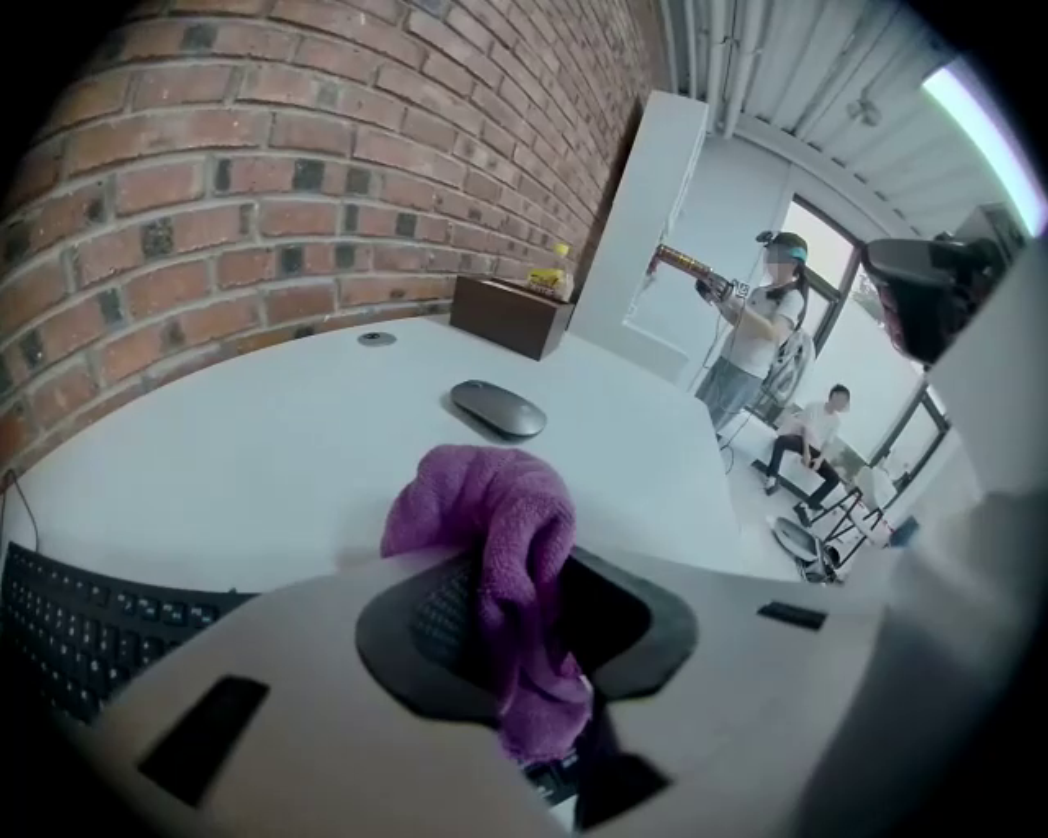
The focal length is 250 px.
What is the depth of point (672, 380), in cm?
106.5
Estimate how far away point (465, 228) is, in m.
0.453
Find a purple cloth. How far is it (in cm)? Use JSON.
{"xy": [500, 498], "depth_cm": 9.5}
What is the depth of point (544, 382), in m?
0.359
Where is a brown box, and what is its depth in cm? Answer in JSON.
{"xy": [526, 321], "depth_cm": 39.7}
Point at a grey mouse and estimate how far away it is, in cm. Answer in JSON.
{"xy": [500, 408], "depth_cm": 24.0}
